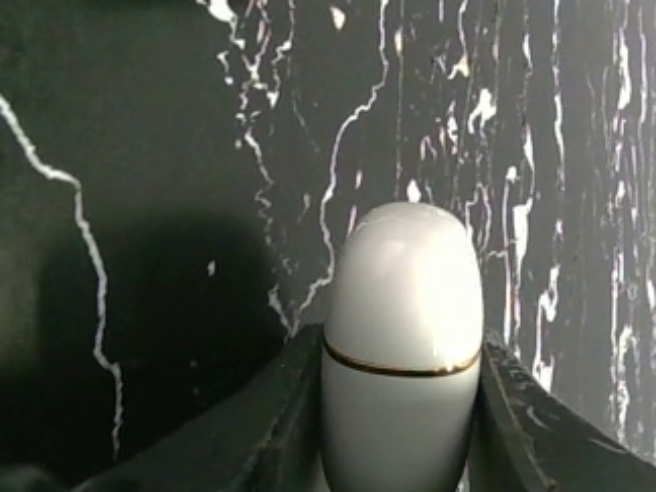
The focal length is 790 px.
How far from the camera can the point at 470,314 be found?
115mm

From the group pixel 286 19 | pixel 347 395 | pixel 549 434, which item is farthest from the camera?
pixel 286 19

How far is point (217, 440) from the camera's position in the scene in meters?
0.091

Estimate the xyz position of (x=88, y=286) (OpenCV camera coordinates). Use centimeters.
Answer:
(-3.2, 0.5, 11.0)

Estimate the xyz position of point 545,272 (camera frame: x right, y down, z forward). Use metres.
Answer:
(0.080, 0.010, 0.283)

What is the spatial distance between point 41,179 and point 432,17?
0.127m

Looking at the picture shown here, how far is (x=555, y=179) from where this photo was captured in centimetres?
29.4

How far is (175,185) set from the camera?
0.123m

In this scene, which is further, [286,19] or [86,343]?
[286,19]

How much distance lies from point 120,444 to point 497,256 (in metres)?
0.152

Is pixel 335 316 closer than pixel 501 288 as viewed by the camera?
Yes

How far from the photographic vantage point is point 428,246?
113 millimetres

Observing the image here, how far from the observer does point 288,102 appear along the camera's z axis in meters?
0.148

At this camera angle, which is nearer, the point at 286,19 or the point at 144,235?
the point at 144,235

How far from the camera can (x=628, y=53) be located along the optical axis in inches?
16.07

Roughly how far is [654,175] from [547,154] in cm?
23.1

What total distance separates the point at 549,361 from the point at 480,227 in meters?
0.086

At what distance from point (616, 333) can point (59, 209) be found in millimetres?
333

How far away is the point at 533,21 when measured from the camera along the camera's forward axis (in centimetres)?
27.2

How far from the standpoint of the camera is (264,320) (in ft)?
0.466

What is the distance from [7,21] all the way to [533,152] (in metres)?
0.206

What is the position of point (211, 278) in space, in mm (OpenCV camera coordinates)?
(-19, 5, 131)

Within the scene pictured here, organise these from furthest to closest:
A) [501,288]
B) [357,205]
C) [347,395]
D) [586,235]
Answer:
1. [586,235]
2. [501,288]
3. [357,205]
4. [347,395]
